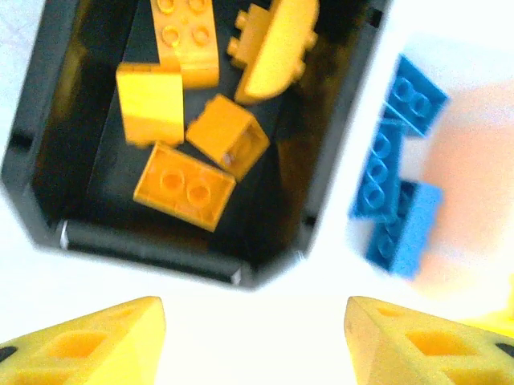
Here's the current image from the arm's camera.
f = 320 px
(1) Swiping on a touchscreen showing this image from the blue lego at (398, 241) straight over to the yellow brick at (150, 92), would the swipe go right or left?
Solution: Left
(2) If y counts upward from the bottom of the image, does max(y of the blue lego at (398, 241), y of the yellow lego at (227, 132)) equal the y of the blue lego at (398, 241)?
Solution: No
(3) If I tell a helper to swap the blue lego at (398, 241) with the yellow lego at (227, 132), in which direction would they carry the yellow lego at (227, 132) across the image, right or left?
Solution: Right
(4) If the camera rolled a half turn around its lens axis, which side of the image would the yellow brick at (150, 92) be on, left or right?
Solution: Right
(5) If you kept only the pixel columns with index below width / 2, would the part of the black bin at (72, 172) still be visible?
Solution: Yes
